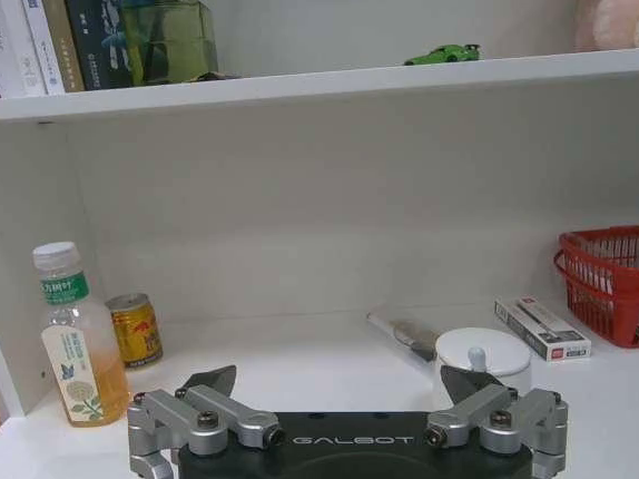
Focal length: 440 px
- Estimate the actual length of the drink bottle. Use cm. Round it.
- approximately 21 cm
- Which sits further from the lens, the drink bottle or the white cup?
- the drink bottle
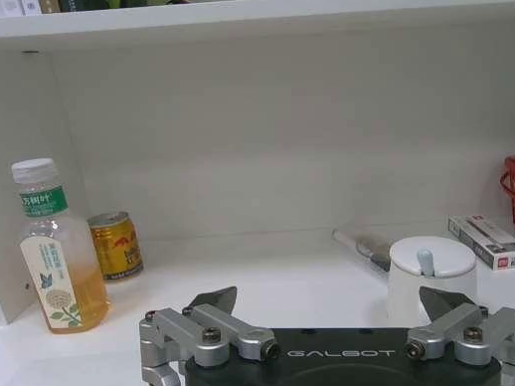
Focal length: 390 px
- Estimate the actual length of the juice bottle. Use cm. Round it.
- approximately 21 cm
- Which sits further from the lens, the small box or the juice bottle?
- the small box
